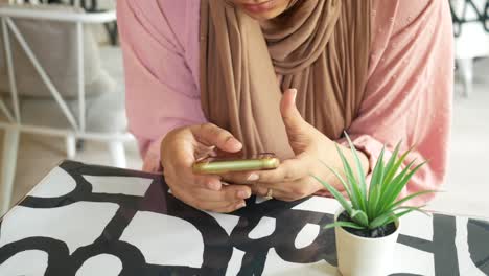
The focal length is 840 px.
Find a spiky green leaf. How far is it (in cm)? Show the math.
Position in the image: (358, 167)
Edge pixels: (345, 132), (366, 210)
Size in the image = √((366 − 345)² + (210 − 132)²) = 81 px
Real size ≈ 12.2 cm
Distance = focal length × real size / size in the image = 840 × 12.2 / 81 = 126.5 cm
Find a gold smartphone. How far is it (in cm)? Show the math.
Position in the image: (235, 164)
Edge pixels: (192, 167), (279, 161)
Size in the image = √((279 − 192)² + (167 − 161)²) = 87 px
Real size ≈ 13.3 cm
Distance = focal length × real size / size in the image = 840 × 13.3 / 87 = 128.4 cm
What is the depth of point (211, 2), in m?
1.486
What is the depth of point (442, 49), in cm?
158.1
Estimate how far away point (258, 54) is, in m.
1.519
